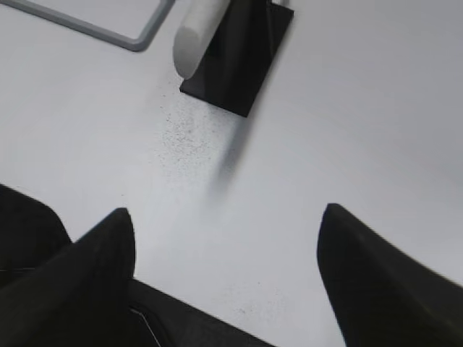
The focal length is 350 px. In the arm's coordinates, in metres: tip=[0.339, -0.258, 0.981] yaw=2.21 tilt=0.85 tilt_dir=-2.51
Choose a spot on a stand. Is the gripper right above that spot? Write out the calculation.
Stand: pixel (243, 61)
Where the gripper would land: (224, 286)
Offset right in the picture: about 0.021 m
Offset up in the picture: about 0.226 m
Picture right, in the arm's axes = (cos(yaw), sin(yaw)) = (cos(2.21), sin(2.21)) = (-0.597, 0.803)
Picture up, in the arm's axes = (-sin(yaw), cos(yaw)) = (-0.803, -0.597)
Move = offset right * picture right + offset up * picture up = 0.021 * (-0.597, 0.803) + 0.226 * (-0.803, -0.597) = (-0.194, -0.118) m
New position = tip + move = (0.339, -0.258) + (-0.194, -0.118) = (0.145, -0.376) m
Length of the move = sqrt((-0.194)^2 + (-0.118)^2) = 0.227 m
Lined up (within 0.02 m)? 0.227 >= 0.02, so no
